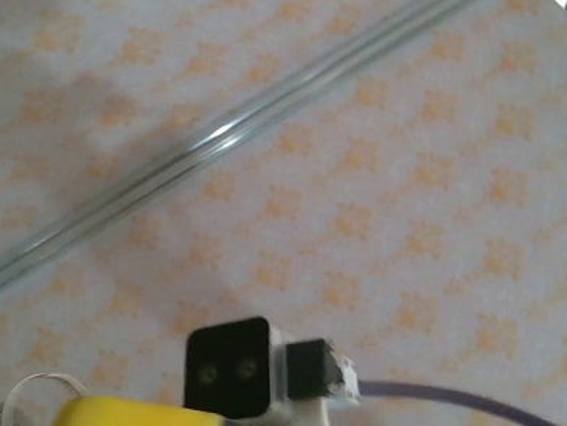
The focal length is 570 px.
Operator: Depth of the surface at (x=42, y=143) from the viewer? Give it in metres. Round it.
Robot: 0.63 m
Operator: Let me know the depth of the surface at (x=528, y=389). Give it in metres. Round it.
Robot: 0.64 m
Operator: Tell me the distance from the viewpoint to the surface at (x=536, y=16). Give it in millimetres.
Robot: 803 mm
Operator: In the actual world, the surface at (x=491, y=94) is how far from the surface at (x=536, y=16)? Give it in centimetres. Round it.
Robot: 13 cm
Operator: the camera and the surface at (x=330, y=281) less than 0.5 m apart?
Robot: no
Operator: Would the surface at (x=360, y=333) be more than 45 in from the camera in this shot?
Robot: no
